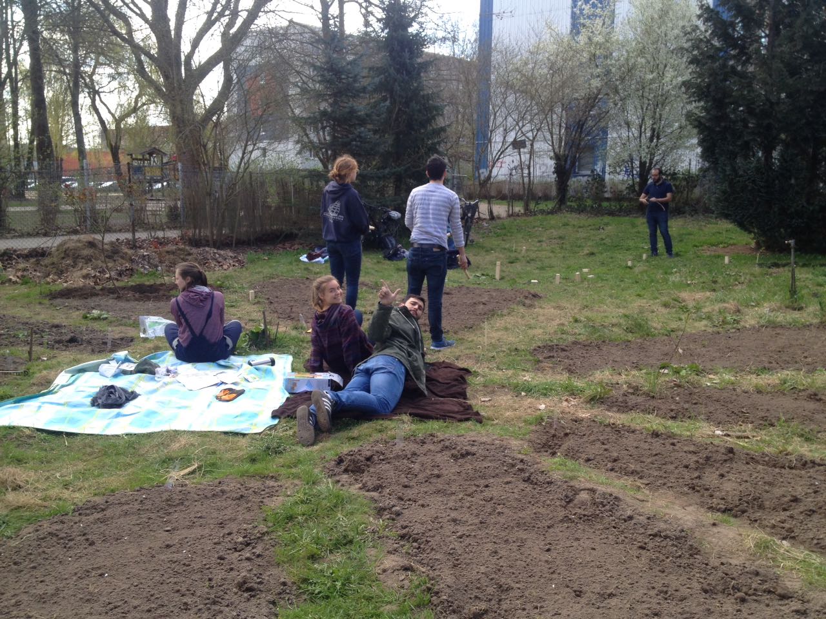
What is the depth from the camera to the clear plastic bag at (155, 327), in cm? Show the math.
Opposite edges: (139, 322), (172, 322)
Actual size parallel to the image plane: about 38.1 cm
Apparent size = 172 - 139 = 33 px
Focal length: about 680 px
Depth = focal length * actual size / apparent size = 680 * 38.1 / 33 = 785.1 cm
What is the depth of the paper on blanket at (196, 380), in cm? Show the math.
Opposite edges: (180, 383), (219, 379)
Actual size parallel to the image plane: about 34.2 cm
Apparent size = sqrt((219 - 180)^2 + (383 - 379)^2) = 39 px
Depth = focal length * actual size / apparent size = 680 * 34.2 / 39 = 596.3 cm
